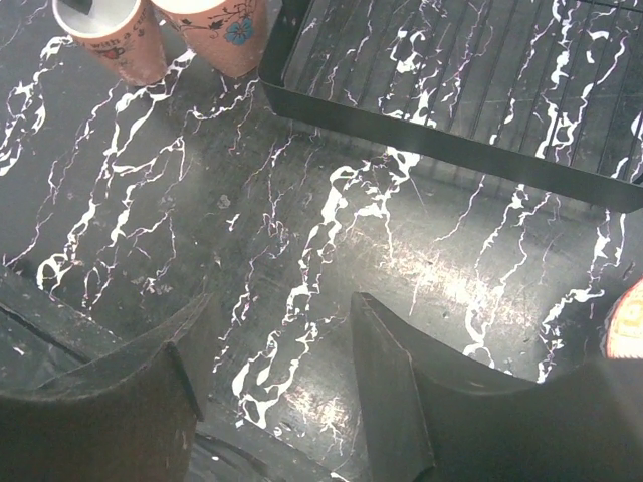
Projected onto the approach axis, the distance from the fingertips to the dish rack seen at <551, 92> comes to 8.9 in.
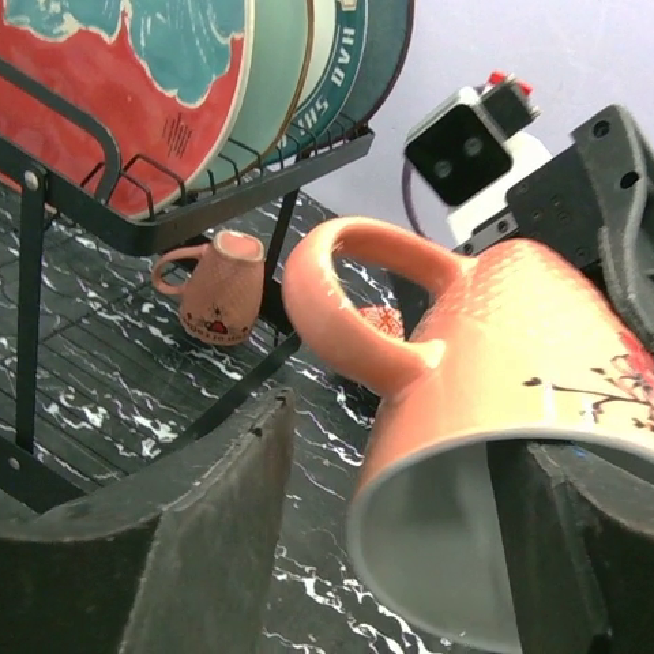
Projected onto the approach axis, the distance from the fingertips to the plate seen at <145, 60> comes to 6.9 in.
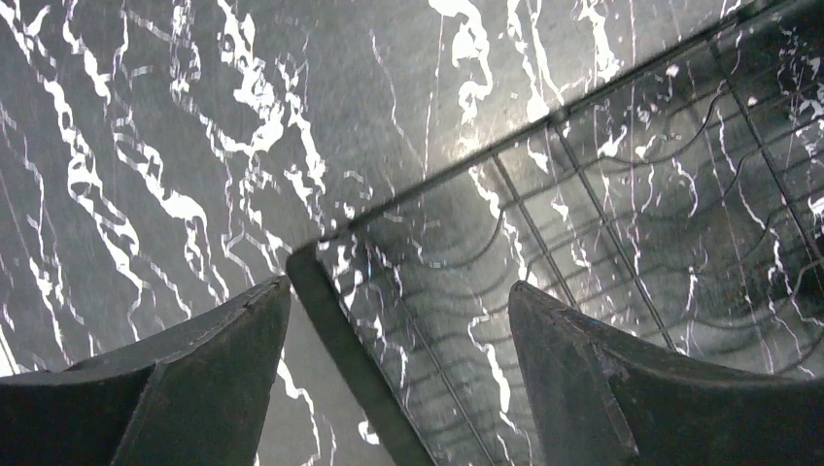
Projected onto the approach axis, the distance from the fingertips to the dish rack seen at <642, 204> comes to 3.8 in.
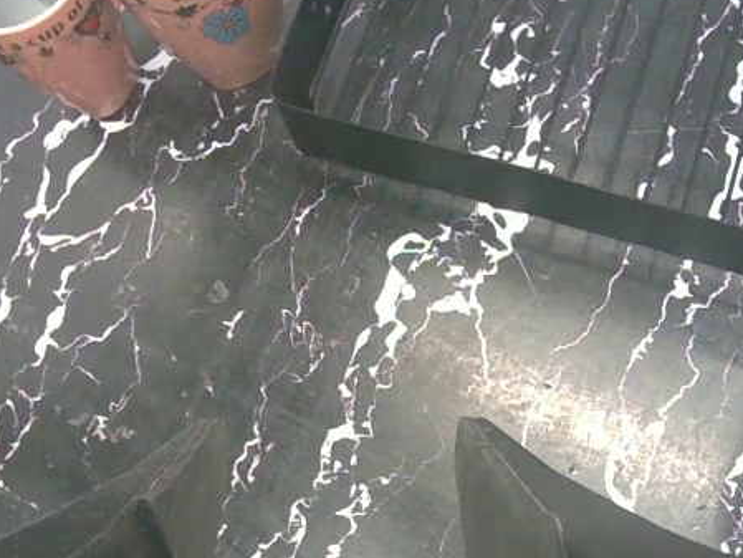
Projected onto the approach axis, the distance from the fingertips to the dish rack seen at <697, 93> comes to 9.8 in.
